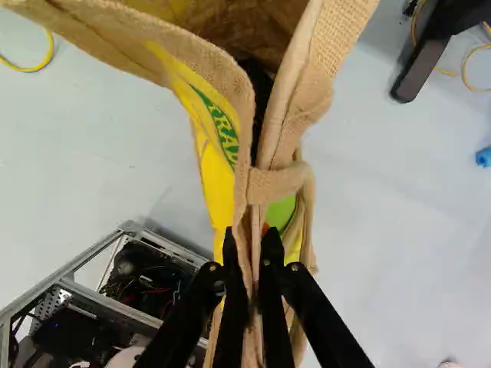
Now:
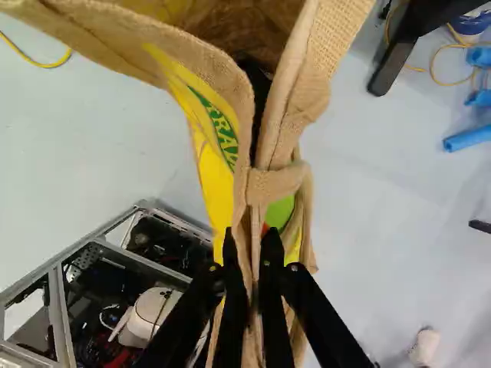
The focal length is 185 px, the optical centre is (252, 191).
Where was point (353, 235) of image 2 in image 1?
[371, 260]
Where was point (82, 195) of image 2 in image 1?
[65, 213]
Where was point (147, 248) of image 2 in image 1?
[132, 279]
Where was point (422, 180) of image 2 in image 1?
[451, 198]
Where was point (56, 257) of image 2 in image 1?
[5, 311]
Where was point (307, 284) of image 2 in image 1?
on the gripper
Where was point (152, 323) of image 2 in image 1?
out of view
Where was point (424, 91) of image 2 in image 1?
[455, 98]
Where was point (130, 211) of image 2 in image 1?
[112, 236]
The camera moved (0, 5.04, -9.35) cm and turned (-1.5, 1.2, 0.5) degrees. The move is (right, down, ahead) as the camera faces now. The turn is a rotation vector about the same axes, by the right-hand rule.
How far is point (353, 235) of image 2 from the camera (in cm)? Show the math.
In image 1: (371, 260)
Lens distortion: small
Corrected for the turn = (371, 260) rotated by (1.5, -1.2, -0.5) degrees = (365, 253)
Parallax in y = 253 - 235 = 18 px
Pixels from centre = 253 - 191 = 62 px
Depth = (focal length * move down - pixels from centre * move ahead) / parallax = (185 * 5.04 - 62 * (-9.35)) / 18 = (932.4 - (-579.7)) / 18 = 1512.1 / 18 = 84.0 cm
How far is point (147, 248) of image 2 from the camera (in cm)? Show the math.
In image 1: (132, 279)
Lens distortion: small
Corrected for the turn = (132, 279) rotated by (1.5, -1.2, -0.5) degrees = (129, 275)
Parallax in y = 275 - 248 = 27 px
Pixels from centre = 275 - 191 = 84 px
Depth = (focal length * move down - pixels from centre * move ahead) / parallax = (185 * 5.04 - 84 * (-9.35)) / 27 = (932.4 - (-785.4)) / 27 = 1717.8 / 27 = 63.6 cm
